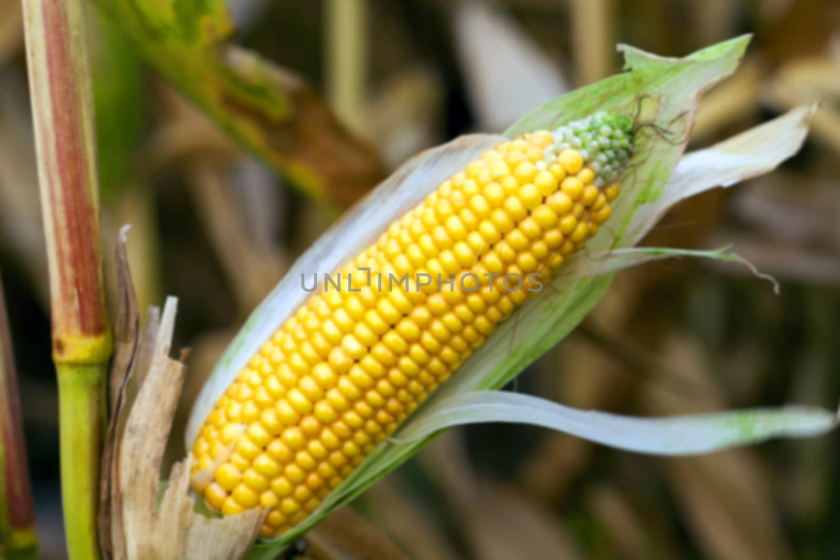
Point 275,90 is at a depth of 41.8 centimetres.
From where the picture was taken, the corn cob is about 29.8 centimetres away.
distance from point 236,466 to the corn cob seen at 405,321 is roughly 7.2 centimetres
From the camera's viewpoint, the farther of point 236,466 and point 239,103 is point 239,103.
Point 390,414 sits 31.2 centimetres from the camera.
